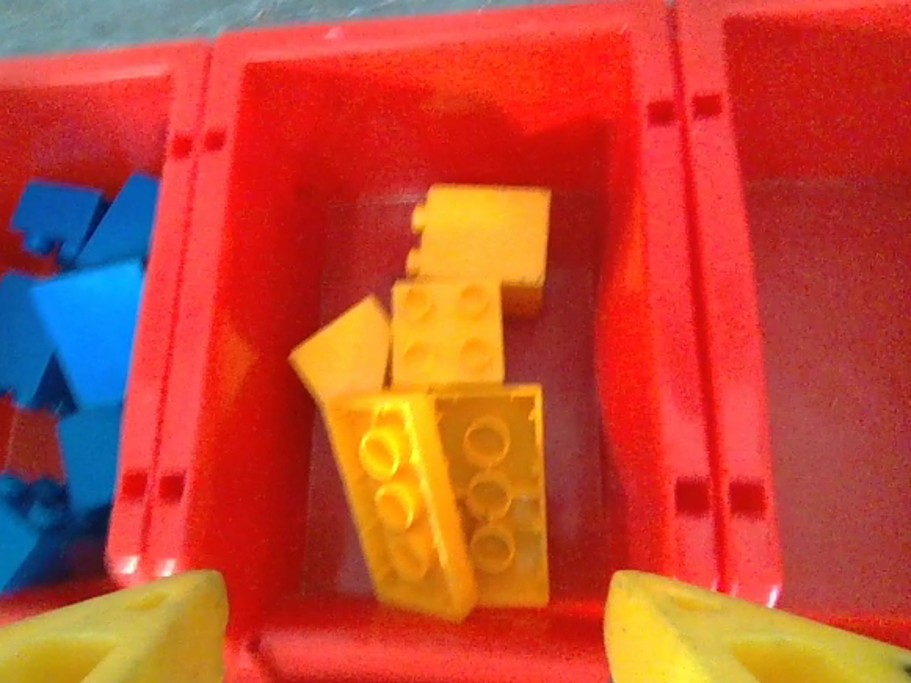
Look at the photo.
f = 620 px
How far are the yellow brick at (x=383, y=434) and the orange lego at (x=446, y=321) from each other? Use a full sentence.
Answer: A string stretched from the yellow brick at (x=383, y=434) to the orange lego at (x=446, y=321) would measure 3.8 cm.
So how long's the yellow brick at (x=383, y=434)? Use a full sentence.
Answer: In the real world, the longest dimension of the yellow brick at (x=383, y=434) is about 6.2 cm.
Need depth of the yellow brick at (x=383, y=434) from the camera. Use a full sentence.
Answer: Seen from the camera, the yellow brick at (x=383, y=434) lies at a depth of 16.3 cm.
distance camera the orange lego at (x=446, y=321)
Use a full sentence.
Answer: As far as I can tell, the orange lego at (x=446, y=321) is 17.6 cm from the camera.
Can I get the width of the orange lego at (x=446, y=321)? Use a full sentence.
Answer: The width of the orange lego at (x=446, y=321) is 3.1 cm.
